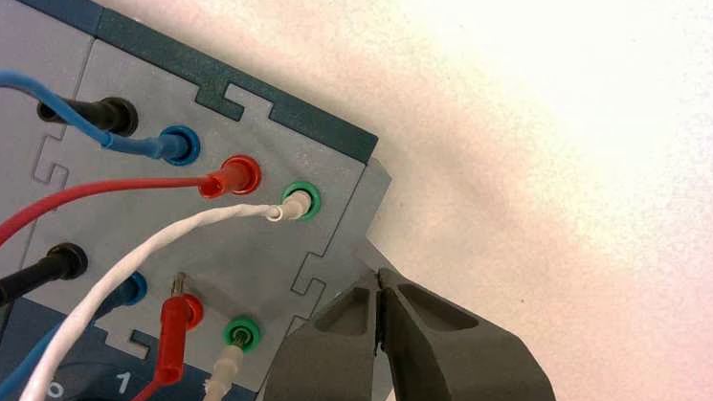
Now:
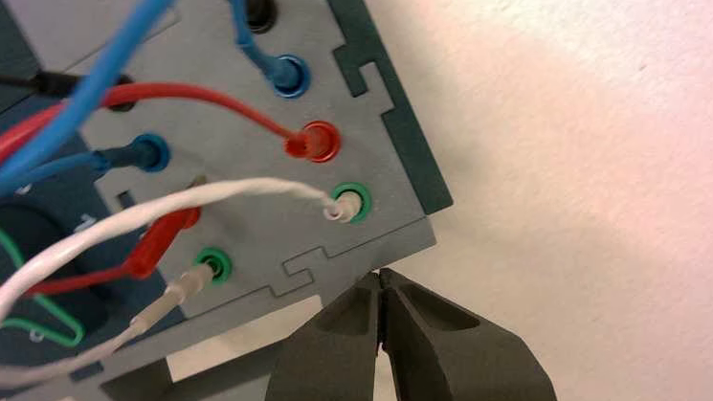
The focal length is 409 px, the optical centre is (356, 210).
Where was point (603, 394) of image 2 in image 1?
out of view
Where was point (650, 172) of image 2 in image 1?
hidden
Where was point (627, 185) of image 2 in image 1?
hidden
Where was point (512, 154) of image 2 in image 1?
hidden
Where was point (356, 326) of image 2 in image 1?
on the gripper
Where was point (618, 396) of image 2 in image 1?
out of view
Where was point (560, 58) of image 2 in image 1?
[465, 267]
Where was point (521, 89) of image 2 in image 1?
[430, 283]
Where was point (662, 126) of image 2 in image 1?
[533, 333]
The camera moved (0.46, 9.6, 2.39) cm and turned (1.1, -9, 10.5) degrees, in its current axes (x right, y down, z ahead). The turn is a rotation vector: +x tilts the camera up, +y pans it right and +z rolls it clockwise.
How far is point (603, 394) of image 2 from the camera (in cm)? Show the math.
Same point in image 1: out of view, so can't triangulate
Estimated depth ≈ 23.3 cm
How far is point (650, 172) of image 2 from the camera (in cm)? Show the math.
Same point in image 1: hidden, so can't triangulate
Estimated depth ≈ 20.4 cm
